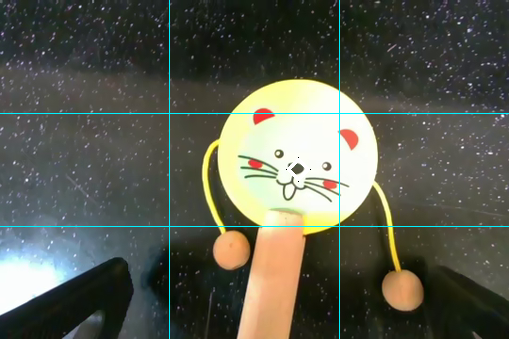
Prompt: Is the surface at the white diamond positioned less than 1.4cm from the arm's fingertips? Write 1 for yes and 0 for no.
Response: 0

